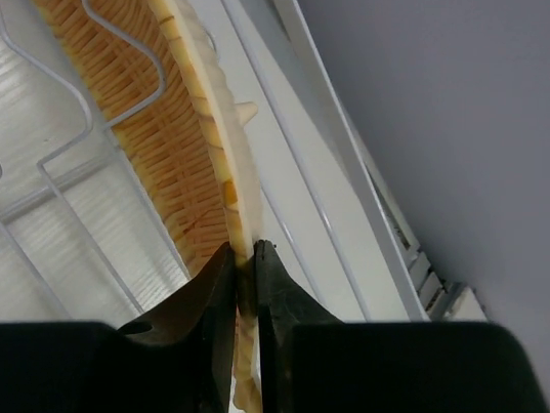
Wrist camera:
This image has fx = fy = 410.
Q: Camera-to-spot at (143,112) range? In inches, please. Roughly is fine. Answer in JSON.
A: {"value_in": 7}
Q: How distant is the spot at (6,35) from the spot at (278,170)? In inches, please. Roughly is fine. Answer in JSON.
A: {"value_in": 7}
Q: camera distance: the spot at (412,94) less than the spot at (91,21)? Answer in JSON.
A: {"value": false}
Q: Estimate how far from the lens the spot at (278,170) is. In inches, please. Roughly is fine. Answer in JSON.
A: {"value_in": 12}
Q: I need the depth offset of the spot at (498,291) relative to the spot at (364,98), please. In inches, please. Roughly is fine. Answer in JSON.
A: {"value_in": 3}
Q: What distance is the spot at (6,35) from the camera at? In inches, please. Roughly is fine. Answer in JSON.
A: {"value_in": 8}
